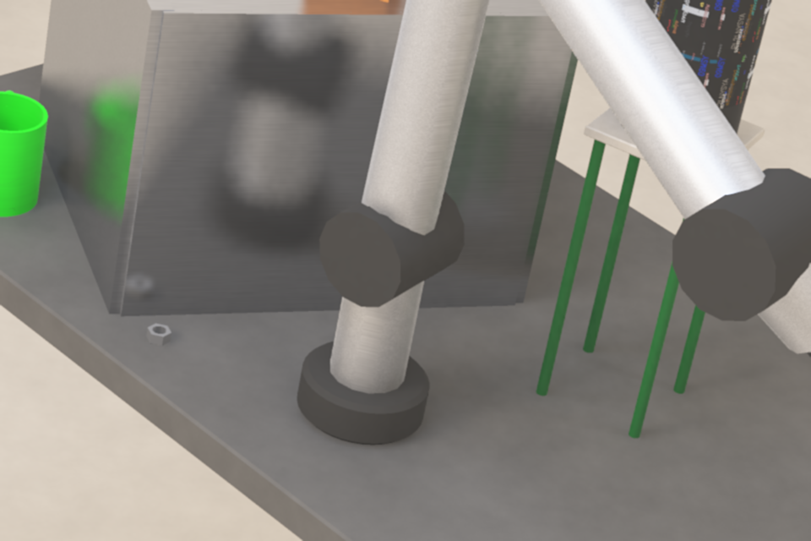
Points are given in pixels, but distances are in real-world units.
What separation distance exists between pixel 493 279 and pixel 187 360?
274 millimetres

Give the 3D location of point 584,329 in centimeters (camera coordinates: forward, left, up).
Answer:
(238.3, -14.3, -4.7)

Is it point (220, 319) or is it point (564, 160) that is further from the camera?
point (564, 160)

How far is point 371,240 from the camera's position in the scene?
211.2 cm

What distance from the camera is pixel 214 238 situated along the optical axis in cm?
227.1

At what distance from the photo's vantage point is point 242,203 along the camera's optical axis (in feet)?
7.417

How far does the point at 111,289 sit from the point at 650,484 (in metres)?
0.438

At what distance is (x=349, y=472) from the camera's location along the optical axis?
216.1 cm

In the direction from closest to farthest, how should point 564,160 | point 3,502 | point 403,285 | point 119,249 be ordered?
point 403,285
point 119,249
point 3,502
point 564,160

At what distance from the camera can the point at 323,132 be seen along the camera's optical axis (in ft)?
7.375

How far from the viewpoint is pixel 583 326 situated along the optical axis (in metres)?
2.386

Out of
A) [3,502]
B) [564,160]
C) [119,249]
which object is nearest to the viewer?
[119,249]

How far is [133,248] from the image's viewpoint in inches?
88.71

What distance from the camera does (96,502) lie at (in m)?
3.419

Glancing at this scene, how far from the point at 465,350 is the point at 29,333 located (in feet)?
4.778

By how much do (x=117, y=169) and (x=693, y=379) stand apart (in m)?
0.484

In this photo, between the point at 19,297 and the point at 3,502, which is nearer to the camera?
the point at 19,297

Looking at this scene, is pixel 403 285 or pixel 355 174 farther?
pixel 355 174

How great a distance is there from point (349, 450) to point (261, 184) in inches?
8.71

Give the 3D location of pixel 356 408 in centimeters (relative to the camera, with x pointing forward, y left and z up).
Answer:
(217.4, 3.6, -10.1)

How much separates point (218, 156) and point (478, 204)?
8.77 inches

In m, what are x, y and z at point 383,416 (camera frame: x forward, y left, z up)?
(2.178, 0.016, -0.107)

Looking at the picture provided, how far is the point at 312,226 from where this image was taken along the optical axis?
2.292 m
